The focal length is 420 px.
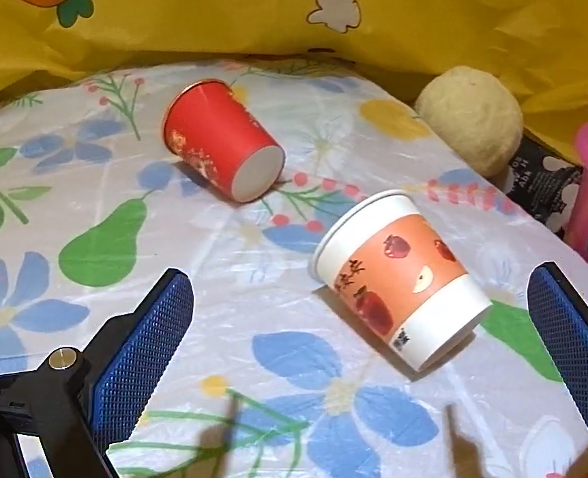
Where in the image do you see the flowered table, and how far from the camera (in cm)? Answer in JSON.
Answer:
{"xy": [25, 241], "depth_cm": 26.7}

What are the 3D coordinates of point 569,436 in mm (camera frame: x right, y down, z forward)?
(142, 119, 174)

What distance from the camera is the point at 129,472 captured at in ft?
0.546

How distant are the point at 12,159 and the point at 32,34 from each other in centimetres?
17.2

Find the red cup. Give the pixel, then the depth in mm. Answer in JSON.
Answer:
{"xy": [223, 147], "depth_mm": 287}

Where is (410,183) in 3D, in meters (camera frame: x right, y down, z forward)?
(0.098, -0.046, 0.338)

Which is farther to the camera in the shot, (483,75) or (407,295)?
(483,75)

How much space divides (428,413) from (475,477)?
4.4cm

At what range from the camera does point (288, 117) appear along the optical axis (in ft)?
1.267

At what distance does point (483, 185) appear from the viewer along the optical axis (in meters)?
0.338

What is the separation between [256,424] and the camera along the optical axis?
19.3 cm

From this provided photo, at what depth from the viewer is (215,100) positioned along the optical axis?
0.988 ft

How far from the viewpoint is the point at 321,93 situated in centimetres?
41.6

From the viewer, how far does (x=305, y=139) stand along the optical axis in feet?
1.198

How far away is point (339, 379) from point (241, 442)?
0.205ft

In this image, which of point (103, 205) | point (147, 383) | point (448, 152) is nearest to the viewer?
point (147, 383)

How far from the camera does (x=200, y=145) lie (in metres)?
0.295

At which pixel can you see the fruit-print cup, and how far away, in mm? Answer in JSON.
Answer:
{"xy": [400, 277], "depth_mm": 195}

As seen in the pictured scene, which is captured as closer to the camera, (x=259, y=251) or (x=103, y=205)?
(x=259, y=251)

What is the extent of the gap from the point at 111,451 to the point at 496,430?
0.630 ft
